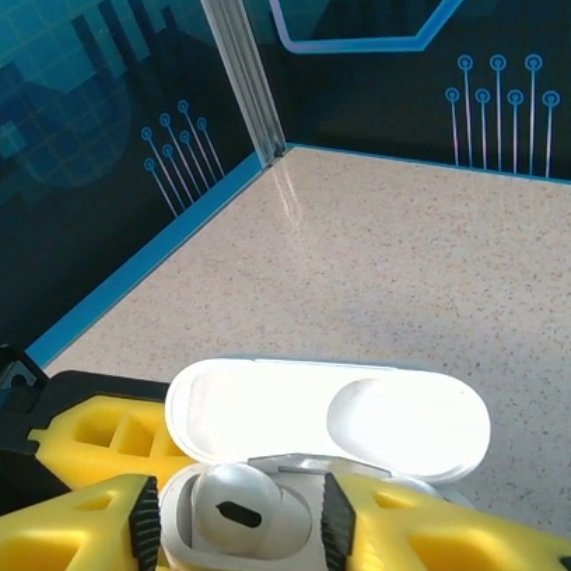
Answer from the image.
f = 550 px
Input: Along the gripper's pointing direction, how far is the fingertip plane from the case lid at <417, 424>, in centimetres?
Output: about 1.2 cm
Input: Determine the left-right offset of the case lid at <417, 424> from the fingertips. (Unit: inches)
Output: 1.3 in right
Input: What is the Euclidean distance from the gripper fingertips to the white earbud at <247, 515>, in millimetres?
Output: about 4 mm
